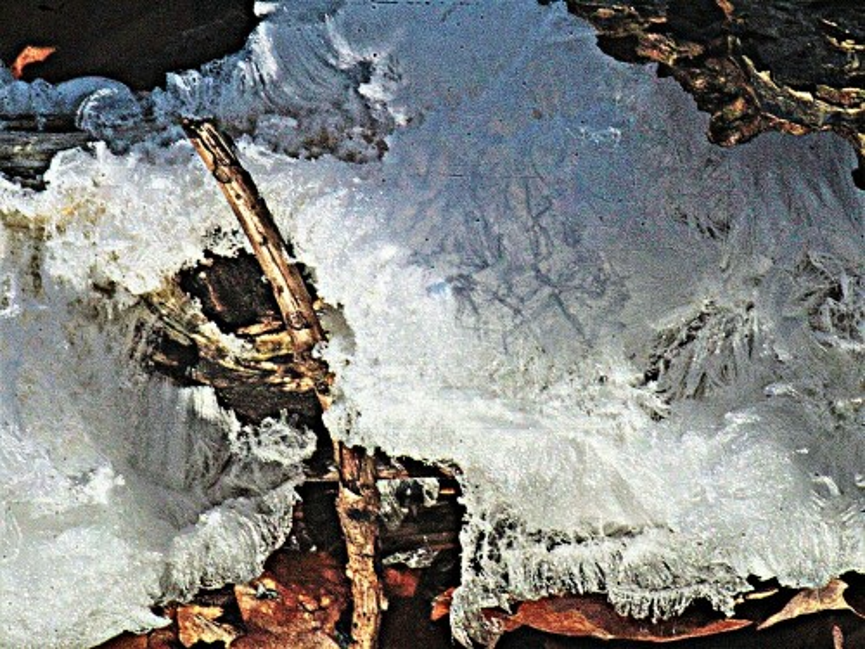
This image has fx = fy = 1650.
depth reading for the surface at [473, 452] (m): 0.31
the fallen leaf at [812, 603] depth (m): 0.36
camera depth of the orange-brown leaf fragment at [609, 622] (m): 0.35
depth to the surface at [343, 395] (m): 0.32
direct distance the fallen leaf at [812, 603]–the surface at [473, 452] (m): 0.09
